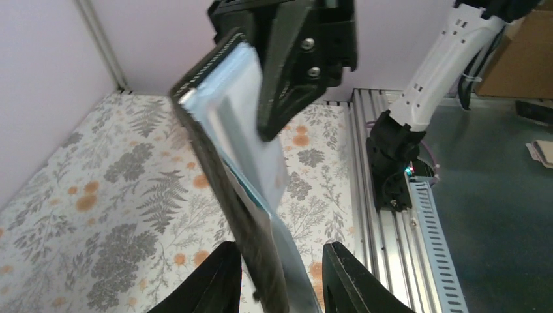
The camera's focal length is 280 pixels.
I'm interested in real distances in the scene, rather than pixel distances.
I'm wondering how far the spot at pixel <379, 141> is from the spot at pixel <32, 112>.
It's about 74 cm.
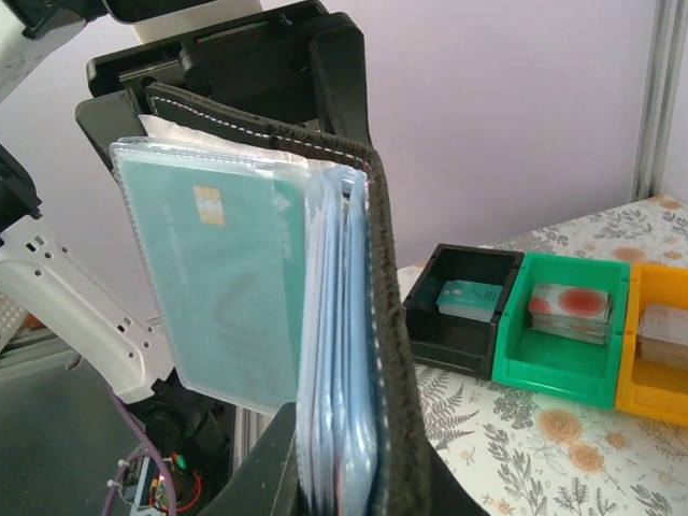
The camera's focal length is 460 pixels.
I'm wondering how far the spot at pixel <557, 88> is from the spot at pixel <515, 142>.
It's about 10 cm.
